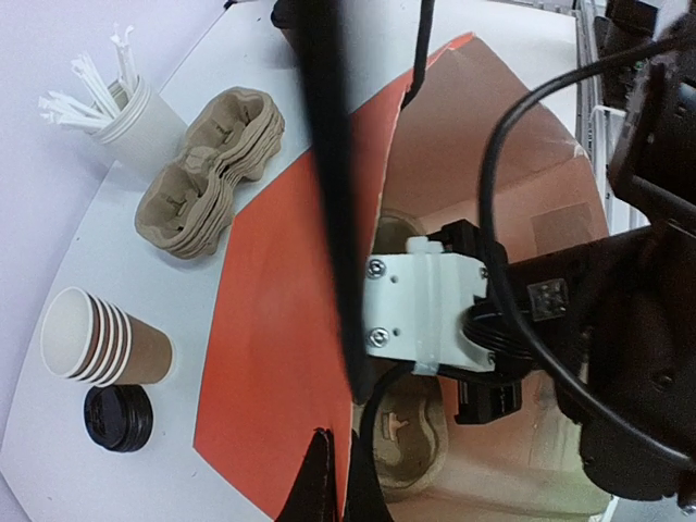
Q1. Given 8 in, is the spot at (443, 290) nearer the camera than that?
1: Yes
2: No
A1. 1

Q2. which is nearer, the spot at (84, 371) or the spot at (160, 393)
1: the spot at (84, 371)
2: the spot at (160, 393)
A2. 1

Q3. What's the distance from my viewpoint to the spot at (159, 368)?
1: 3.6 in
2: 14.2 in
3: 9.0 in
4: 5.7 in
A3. 2

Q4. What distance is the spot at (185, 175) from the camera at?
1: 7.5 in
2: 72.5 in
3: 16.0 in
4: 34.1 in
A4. 3

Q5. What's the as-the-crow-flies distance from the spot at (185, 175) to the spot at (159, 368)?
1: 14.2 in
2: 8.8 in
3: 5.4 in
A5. 2

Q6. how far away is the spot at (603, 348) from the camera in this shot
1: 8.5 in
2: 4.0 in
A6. 2

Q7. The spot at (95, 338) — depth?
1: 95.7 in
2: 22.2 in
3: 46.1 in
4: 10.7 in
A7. 4

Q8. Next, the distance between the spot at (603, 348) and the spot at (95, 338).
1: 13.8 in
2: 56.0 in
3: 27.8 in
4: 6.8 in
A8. 1

